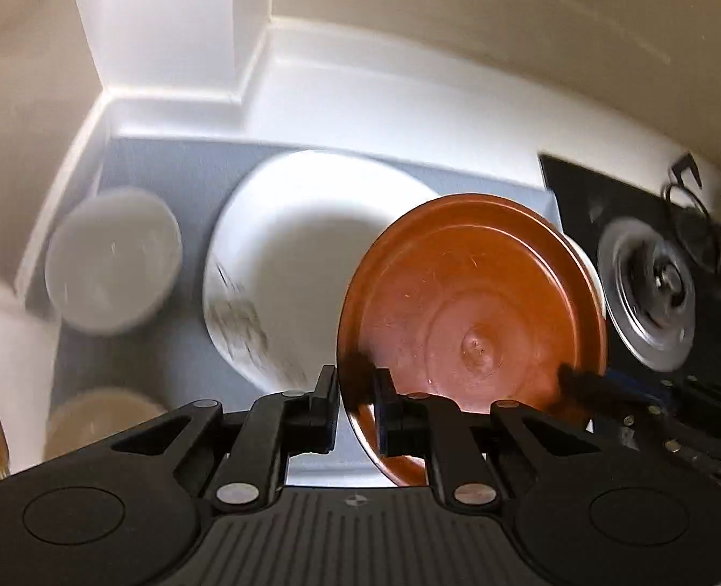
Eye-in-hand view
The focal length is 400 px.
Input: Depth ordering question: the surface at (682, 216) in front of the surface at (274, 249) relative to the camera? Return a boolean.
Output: false
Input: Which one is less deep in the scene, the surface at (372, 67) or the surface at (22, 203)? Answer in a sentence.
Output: Of the surface at (372, 67) and the surface at (22, 203), the one in front from the camera's view is the surface at (22, 203).
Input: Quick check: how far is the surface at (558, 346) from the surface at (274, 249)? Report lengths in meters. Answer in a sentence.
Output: As the crow flies, the surface at (558, 346) to the surface at (274, 249) is 0.231 meters.
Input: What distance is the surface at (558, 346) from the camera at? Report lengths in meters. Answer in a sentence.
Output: The estimated depth of the surface at (558, 346) from the camera is 0.187 meters.
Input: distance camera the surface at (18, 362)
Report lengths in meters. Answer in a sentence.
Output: The range from the camera to the surface at (18, 362) is 0.260 meters.
